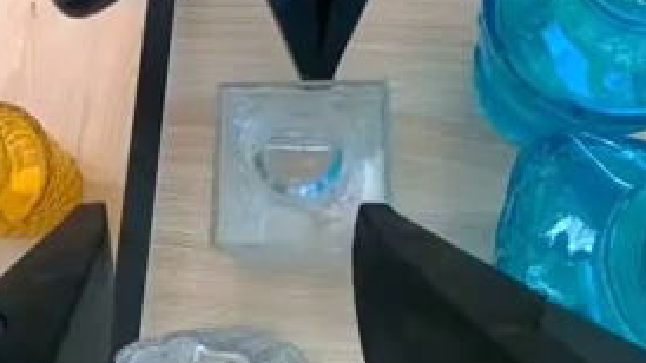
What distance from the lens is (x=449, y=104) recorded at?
30.2 cm

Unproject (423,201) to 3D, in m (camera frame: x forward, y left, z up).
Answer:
(0.295, -0.034, -0.007)

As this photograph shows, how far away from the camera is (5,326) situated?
0.069 m

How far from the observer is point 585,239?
0.191 meters

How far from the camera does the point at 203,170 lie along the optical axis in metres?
0.298

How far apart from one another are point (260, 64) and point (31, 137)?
14.0 centimetres

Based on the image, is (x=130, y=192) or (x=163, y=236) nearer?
(x=130, y=192)

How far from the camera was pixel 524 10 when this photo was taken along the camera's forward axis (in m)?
0.222

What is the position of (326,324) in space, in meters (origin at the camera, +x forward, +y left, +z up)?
(0.286, 0.000, -0.051)

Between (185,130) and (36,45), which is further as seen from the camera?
(36,45)

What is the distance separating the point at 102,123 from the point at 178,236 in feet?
0.622

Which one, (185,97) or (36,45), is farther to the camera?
(36,45)

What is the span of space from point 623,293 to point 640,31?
0.081 meters

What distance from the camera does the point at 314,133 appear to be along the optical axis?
220 mm

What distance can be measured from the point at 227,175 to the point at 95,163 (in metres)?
0.257

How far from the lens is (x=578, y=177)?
202 millimetres

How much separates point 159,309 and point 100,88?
0.216 metres

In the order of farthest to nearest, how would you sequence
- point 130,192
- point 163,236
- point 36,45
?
1. point 36,45
2. point 163,236
3. point 130,192

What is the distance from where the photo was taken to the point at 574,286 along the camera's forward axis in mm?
194

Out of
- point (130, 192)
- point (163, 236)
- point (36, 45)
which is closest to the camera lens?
point (130, 192)

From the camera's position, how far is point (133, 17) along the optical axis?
1.531 ft

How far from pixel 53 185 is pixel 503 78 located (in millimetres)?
247

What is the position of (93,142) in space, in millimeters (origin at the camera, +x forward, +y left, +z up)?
(453, 141, 23)
